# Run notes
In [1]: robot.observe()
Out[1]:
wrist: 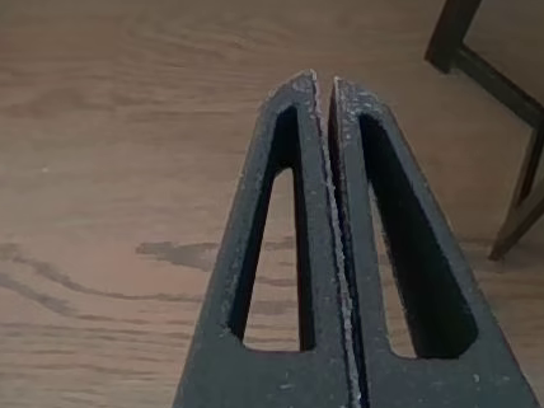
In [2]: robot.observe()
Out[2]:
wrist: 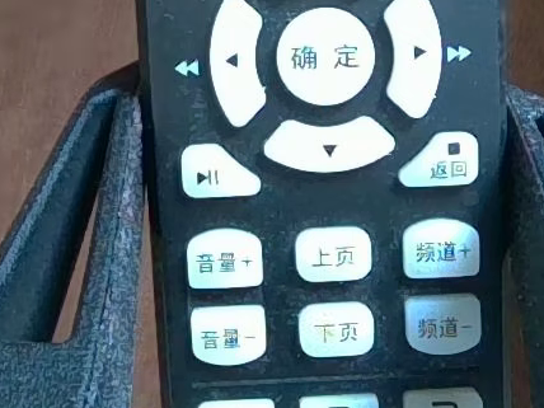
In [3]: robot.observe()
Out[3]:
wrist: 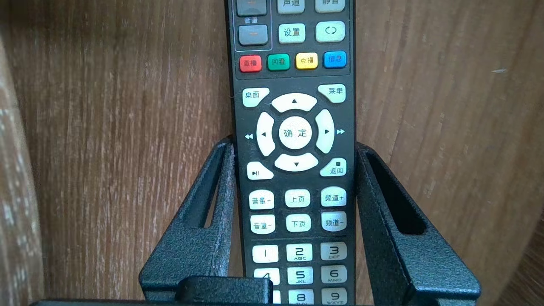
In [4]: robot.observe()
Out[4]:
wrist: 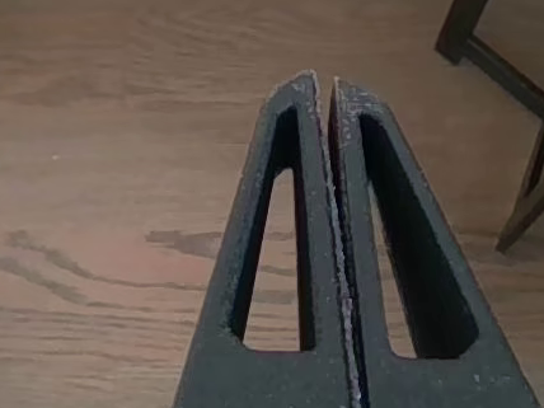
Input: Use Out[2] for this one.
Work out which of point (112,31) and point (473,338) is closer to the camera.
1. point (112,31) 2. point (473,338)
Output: 2.
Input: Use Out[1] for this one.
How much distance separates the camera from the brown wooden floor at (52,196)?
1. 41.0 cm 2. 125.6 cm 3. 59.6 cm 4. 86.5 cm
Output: 4.
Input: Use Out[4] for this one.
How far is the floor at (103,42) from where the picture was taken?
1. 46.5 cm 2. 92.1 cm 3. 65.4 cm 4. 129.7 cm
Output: 2.
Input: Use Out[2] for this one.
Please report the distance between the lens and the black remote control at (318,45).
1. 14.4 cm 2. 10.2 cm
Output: 2.
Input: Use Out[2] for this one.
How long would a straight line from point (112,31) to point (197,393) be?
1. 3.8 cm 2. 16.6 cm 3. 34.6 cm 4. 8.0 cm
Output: 2.
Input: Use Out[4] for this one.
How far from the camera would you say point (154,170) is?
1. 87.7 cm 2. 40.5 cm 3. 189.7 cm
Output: 1.
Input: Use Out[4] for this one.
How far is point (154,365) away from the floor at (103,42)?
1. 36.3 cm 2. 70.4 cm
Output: 1.
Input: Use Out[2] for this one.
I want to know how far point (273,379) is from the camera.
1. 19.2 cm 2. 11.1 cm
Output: 2.
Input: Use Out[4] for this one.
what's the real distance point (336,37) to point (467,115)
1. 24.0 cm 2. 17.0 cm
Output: 2.
